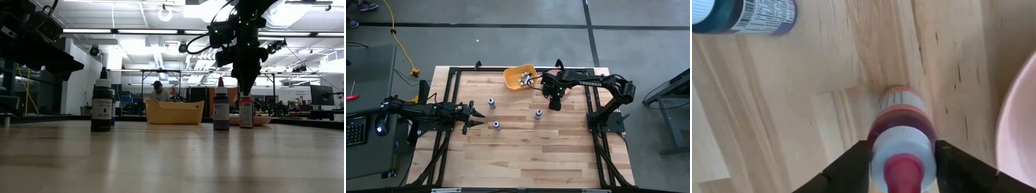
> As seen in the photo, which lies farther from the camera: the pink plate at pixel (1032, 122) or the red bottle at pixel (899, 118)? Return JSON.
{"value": "pink plate"}
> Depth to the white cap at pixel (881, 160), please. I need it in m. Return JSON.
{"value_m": 0.095}
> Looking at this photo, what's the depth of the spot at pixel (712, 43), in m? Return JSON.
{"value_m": 0.194}
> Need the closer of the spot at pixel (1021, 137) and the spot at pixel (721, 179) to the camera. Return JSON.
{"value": "spot at pixel (1021, 137)"}
